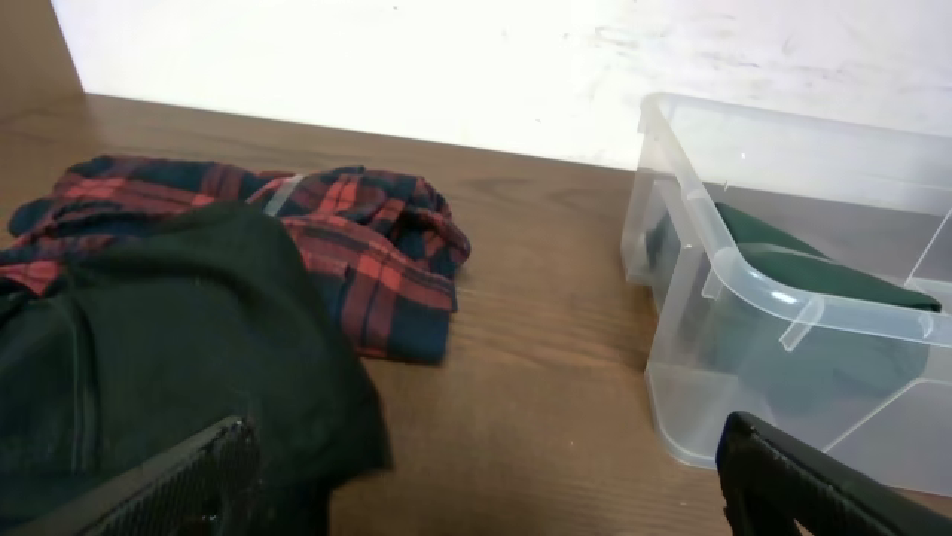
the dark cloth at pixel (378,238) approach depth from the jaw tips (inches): 9
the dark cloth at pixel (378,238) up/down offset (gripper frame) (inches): 2 down
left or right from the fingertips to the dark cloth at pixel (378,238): left
